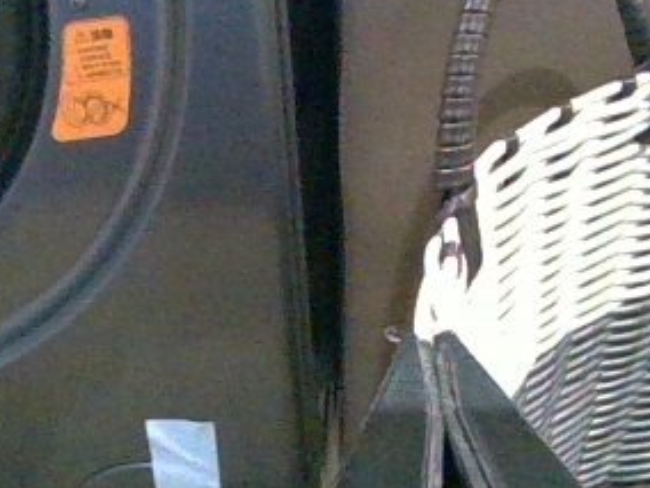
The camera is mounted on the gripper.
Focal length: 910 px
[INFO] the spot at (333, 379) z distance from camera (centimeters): 58
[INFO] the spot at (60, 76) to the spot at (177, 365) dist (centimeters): 18
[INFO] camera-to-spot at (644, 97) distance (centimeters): 35
